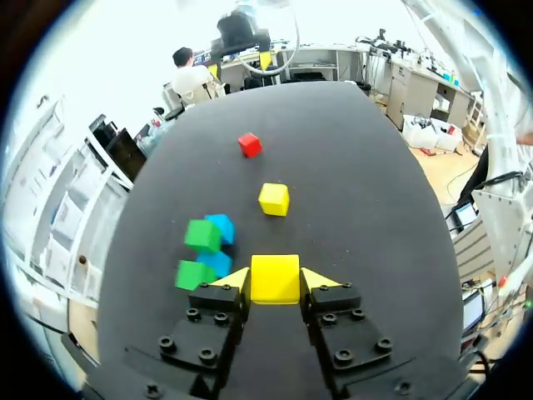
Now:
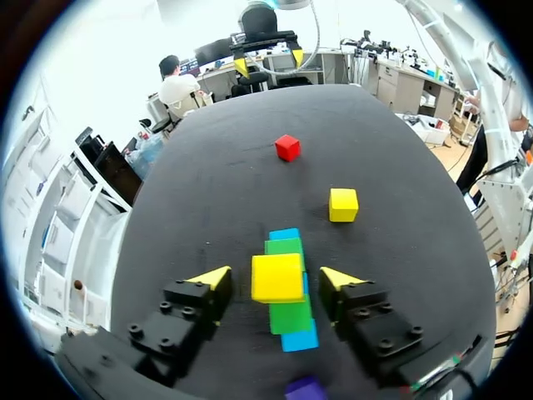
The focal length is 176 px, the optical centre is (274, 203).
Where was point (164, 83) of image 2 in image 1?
[177, 74]
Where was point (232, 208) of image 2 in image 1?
[195, 196]
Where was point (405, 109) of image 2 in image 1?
[416, 111]
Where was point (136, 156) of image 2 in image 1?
[148, 142]
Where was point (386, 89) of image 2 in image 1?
[398, 90]
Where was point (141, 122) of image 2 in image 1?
[154, 109]
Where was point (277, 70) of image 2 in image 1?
[291, 65]
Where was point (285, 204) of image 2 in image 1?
[233, 195]
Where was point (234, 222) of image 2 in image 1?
[193, 207]
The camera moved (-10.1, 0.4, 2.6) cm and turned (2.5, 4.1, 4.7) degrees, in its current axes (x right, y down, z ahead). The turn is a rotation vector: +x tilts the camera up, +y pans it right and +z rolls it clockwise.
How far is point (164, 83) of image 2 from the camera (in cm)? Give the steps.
Match in image 1: (177, 74)
Lens distortion: too large to triangulate
Estimated depth ≈ 122.4 cm
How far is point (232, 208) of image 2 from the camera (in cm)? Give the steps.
Match in image 1: (195, 196)
Lens distortion: too large to triangulate
Estimated depth ≈ 25.4 cm
